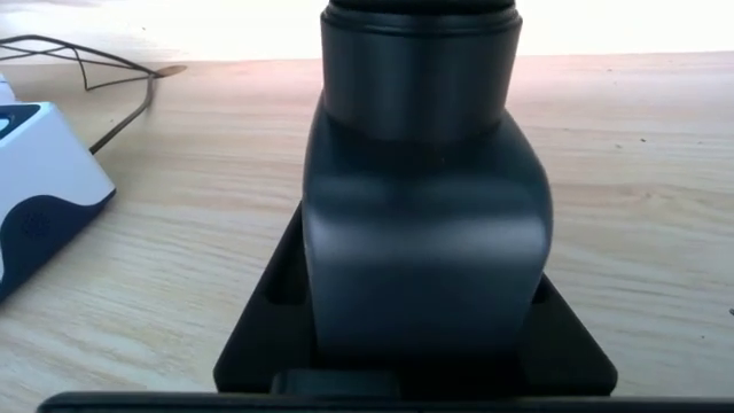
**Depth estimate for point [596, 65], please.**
29.4 cm

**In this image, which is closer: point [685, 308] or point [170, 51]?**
point [685, 308]

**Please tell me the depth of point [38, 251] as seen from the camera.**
19.7 cm

